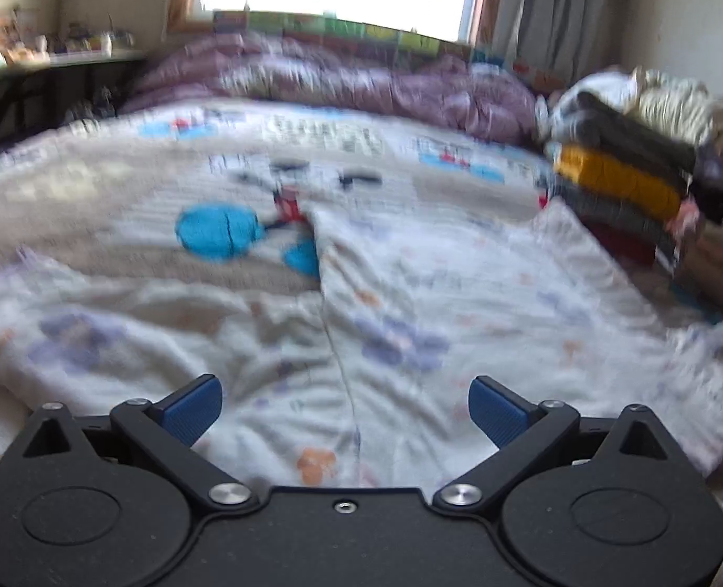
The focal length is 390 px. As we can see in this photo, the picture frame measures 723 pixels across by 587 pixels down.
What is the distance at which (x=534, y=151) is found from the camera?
1.362m

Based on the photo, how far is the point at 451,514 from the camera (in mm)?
56

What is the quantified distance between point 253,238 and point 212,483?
0.271 metres

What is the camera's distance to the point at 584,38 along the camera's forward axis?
141.8cm

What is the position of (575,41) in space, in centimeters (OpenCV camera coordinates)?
(108.4, -124.9, 143.0)

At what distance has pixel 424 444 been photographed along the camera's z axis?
0.511ft

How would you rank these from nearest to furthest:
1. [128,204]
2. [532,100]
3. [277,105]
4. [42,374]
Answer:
[42,374] → [128,204] → [277,105] → [532,100]

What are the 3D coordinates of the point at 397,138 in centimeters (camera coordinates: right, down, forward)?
(9.2, -38.8, 92.7)

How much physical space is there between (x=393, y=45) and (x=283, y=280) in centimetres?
167.4

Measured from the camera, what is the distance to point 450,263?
0.303 meters

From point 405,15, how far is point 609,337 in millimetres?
1865

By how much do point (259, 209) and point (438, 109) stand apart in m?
1.244

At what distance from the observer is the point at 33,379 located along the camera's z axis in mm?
127

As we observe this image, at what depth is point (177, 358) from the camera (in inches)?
6.38

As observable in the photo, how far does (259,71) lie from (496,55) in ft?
3.568

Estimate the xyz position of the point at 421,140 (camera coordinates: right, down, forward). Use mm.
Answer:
(160, -399, 964)

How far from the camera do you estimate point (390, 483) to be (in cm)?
13.5

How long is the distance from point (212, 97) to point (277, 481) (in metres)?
1.413

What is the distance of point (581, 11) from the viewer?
1.336 meters

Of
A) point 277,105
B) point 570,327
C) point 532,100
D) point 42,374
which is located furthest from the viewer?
point 532,100

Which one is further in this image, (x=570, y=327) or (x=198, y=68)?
(x=198, y=68)

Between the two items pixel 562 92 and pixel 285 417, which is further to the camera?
pixel 562 92

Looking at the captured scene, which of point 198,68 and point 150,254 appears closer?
point 150,254
